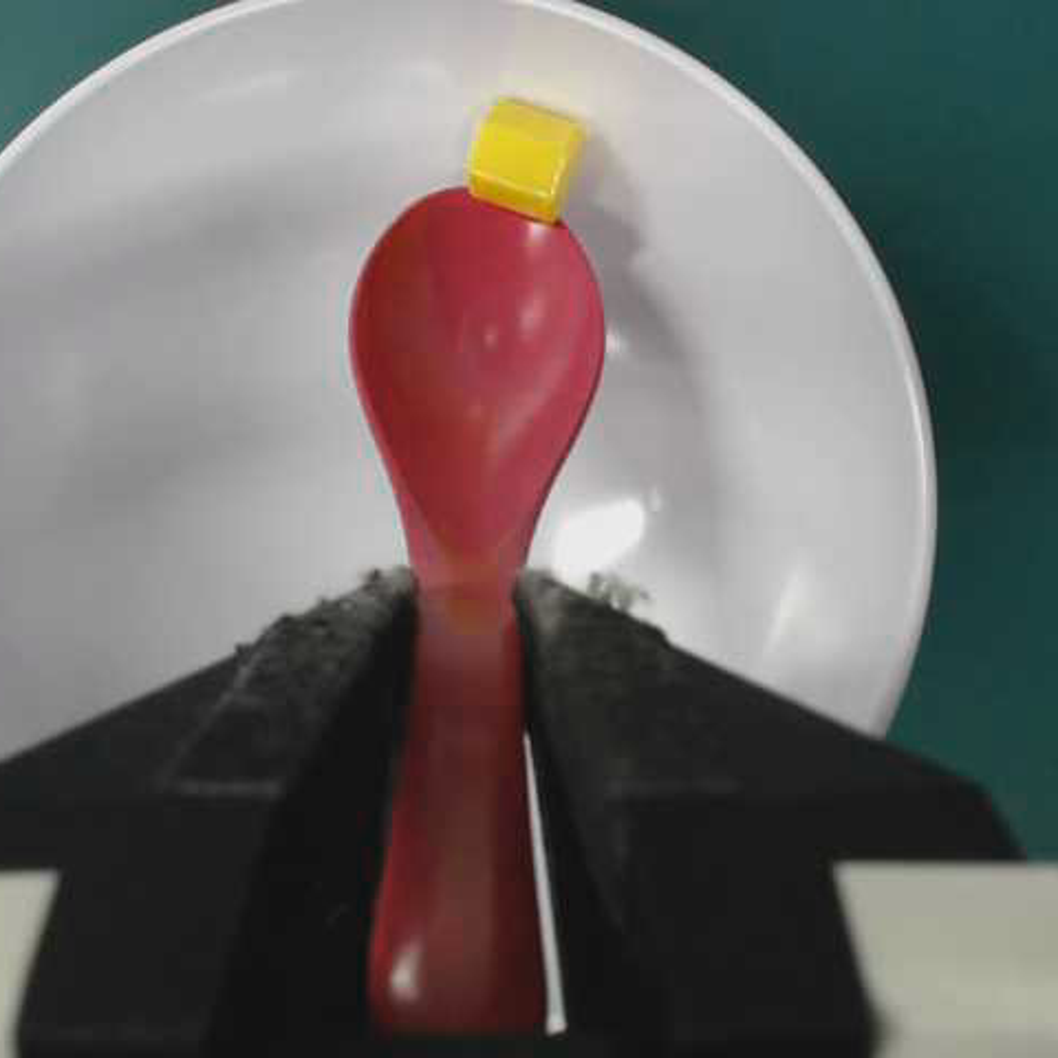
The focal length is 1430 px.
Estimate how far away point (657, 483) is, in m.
0.24
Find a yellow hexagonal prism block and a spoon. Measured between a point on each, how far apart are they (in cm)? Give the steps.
Yellow hexagonal prism block: at (525, 155), depth: about 19.8 cm
Spoon: at (472, 422), depth: about 18.4 cm
Gap in the image plane: about 3.9 cm
Depth gap = 19.8 - 18.4 = 1.4 cm
Straight-line distance = sqrt(gap in the image plane^2 + depth gap^2) = sqrt(3.9^2 + 1.4^2) = 4.1 cm
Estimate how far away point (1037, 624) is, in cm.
25.5
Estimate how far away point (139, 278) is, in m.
0.23
